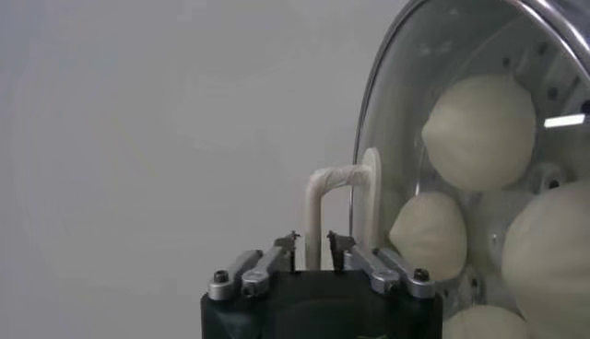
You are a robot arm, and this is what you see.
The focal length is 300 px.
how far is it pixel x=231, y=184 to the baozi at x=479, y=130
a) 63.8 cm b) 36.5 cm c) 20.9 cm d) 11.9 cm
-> b)
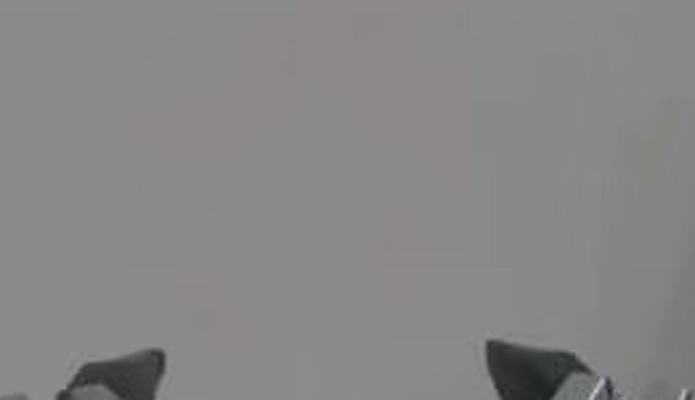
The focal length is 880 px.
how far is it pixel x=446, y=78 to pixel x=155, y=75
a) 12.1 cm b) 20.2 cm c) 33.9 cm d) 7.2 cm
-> b)
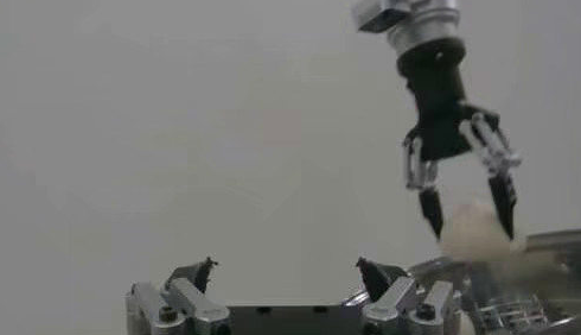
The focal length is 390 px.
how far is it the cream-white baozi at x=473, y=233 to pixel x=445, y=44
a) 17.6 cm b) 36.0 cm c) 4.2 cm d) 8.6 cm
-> a)
